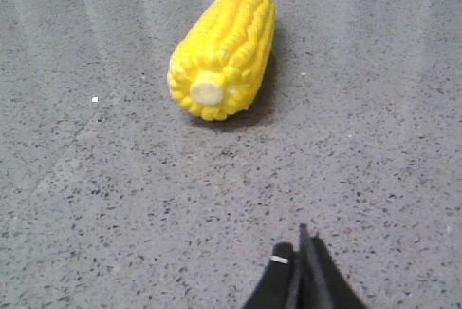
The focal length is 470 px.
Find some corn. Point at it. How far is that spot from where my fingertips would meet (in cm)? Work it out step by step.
Where the fingertips would meet: at (305, 277), depth: about 11.7 cm
Corn: at (218, 64), depth: about 23.8 cm
Ahead = object depth - fingertip depth = 23.8 - 11.7 = 12.1 cm
Right of the fingertips: about -4.1 cm
Down from the fingertips: about -7.5 cm
Distance = sqrt(ahead^2 + right^2 + down^2) = sqrt(12.1^2 + (-4.1)^2 + (-7.5)^2) = 14.8 cm
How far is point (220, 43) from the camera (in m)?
0.242
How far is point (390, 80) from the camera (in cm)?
30.8
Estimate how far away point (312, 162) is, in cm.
23.5
